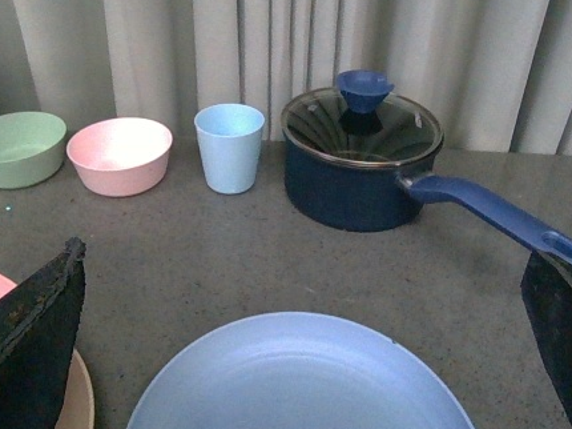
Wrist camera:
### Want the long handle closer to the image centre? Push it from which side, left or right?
right

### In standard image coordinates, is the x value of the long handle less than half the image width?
no

